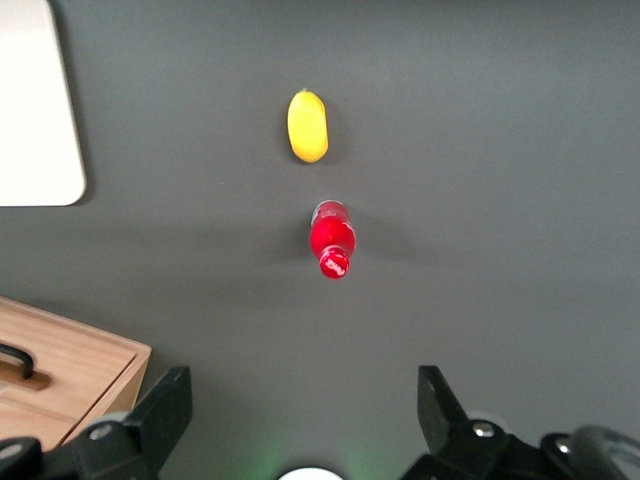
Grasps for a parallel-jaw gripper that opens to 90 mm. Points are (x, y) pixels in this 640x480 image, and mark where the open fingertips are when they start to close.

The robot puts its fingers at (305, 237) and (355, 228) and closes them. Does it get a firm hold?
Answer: No

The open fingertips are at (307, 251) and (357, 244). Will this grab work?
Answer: Yes

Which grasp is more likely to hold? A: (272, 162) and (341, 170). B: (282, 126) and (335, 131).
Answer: B

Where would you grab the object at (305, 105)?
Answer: [[281, 130], [334, 124]]

